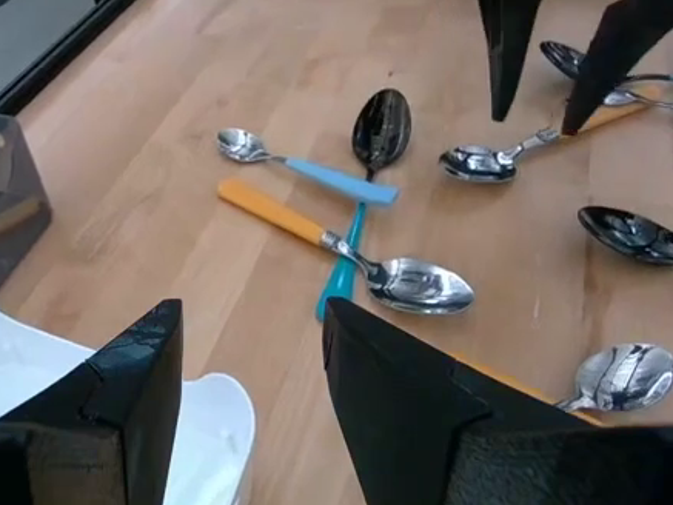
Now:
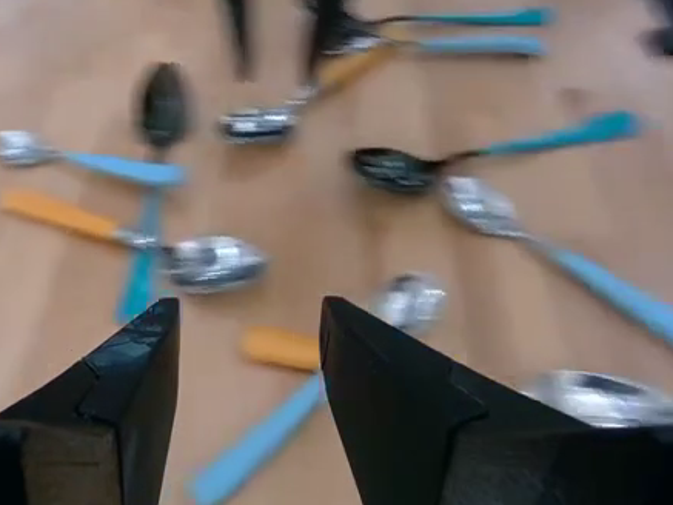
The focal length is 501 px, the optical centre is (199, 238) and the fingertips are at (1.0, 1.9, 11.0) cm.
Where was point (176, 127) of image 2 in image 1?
[391, 150]
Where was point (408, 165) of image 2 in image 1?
[653, 233]
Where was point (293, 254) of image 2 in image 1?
[499, 295]
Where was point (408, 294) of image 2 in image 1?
[633, 363]
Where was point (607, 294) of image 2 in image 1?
out of view
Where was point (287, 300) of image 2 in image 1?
[487, 337]
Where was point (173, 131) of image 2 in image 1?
[387, 154]
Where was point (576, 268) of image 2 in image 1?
out of view
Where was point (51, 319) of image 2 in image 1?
[250, 302]
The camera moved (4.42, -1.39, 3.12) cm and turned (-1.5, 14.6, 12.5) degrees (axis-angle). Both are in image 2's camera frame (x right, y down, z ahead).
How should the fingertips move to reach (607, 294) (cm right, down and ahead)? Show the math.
Same point in image 1: out of view, so can't triangulate
Depth ≈ 25.4 cm
Right of the camera ≈ 21.0 cm
Down from the camera ≈ 2.9 cm
From the fingertips = (right, down, depth) − fingertips = (21.0, 2.9, 25.4) − (1.0, 1.9, 11.0) = (20.0, 1.0, 14.4) cm
Between the fingers? no
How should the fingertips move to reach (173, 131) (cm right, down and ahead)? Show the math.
Same point in image 1: (387, 154)
Lens distortion: small
Corrected for the turn = (387, 154) rotated by (1.5, -14.6, -12.5) degrees = (231, 122)
Parallax in x = 231 − 173 = 58 px
Pixels from centre = 231 − 199 = 32 px
Depth = (focal length × move right − pixels from centre × move ahead) ÷ parallax = (501 × 4.42 − 32 × 3.12) ÷ 58 = (2214.42 − 99.84) ÷ 58 = 2114.58 ÷ 58 = 36.5 cm
Right of the camera = (x − centre x) × depth ÷ focal length = (173 − 199) × 36.5 ÷ 501 = -1.9 cm
Down from the camera = (y − centre y) × depth ÷ focal length = (131 − 238) × 36.5 ÷ 501 = -7.8 cm
From the fingertips = (right, down, depth) − fingertips = (-1.9, -7.8, 36.5) − (1.0, 1.9, 11.0) = (-2.9, -9.7, 25.5) cm
Between the fingers? no
